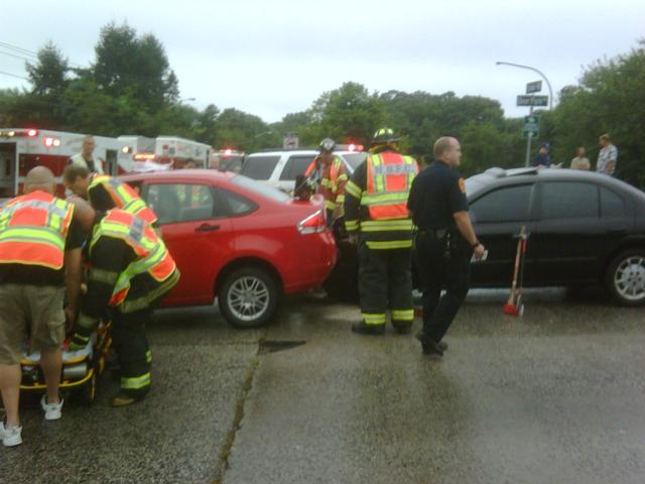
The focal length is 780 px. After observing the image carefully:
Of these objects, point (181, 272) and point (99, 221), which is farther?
point (181, 272)

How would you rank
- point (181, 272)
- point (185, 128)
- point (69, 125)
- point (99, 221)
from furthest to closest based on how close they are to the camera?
1. point (185, 128)
2. point (69, 125)
3. point (181, 272)
4. point (99, 221)

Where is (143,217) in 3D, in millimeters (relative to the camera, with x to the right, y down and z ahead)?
(-1343, -185, 5859)

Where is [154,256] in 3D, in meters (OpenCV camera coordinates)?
(-1.17, 0.10, 5.45)

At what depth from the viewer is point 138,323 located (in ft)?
18.1

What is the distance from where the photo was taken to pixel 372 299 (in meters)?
7.14

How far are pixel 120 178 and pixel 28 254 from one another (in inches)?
116

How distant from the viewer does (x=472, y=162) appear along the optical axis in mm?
52344

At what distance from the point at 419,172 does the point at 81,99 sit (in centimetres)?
5988

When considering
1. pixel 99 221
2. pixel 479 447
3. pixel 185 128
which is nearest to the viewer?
pixel 479 447

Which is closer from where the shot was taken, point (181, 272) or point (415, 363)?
point (415, 363)

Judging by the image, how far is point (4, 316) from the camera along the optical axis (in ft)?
15.4

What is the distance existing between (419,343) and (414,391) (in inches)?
53.3

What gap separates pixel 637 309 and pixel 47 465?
6.07m

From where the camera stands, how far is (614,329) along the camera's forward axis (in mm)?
7289

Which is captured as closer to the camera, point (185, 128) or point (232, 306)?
point (232, 306)

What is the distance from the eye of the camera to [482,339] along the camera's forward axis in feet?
22.9

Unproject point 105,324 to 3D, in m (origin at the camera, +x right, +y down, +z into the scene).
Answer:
(-1.61, 0.61, 5.77)

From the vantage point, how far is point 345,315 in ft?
26.9

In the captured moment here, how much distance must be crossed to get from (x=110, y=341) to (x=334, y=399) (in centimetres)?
175

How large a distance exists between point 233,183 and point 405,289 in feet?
6.51

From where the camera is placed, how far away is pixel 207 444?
15.3 ft

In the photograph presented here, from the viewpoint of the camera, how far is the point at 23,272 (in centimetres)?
467
